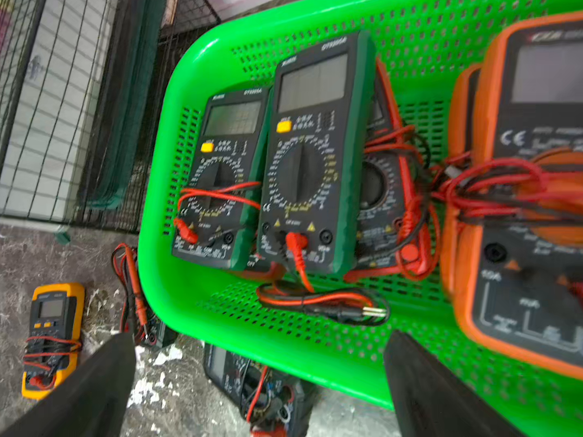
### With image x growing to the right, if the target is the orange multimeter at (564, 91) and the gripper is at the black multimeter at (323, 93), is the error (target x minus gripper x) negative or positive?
positive

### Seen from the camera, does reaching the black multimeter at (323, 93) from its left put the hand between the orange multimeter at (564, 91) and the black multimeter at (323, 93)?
no

